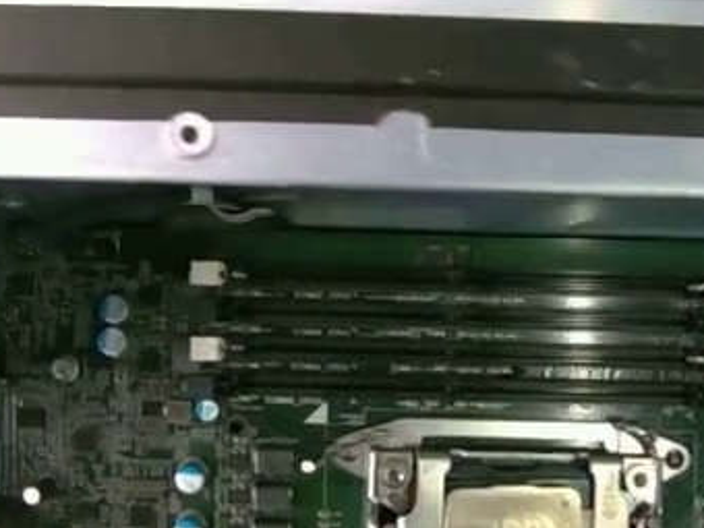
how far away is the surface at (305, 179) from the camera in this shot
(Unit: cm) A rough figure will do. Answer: 9 centimeters
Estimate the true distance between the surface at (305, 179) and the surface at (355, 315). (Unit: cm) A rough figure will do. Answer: 15 centimeters
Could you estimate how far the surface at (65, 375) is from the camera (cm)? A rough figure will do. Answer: 22 centimeters
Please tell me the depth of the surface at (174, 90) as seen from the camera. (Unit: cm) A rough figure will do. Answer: 9 centimeters
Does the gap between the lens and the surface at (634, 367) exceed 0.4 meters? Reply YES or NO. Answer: NO
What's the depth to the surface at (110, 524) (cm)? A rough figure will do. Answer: 23 centimeters
